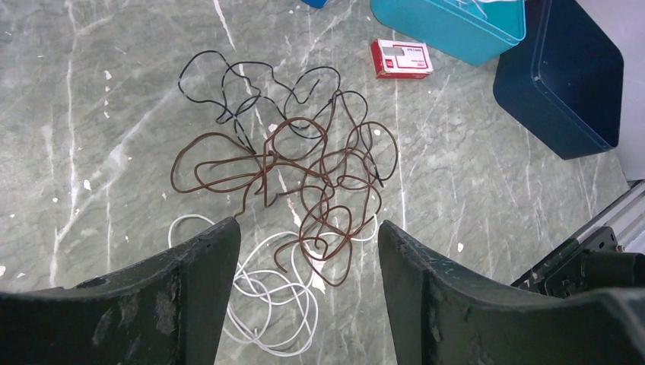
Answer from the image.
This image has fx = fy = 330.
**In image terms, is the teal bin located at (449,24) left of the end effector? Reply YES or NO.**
NO

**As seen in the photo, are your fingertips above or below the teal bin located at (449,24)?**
below

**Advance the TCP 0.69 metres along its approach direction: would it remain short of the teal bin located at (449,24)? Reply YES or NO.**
NO

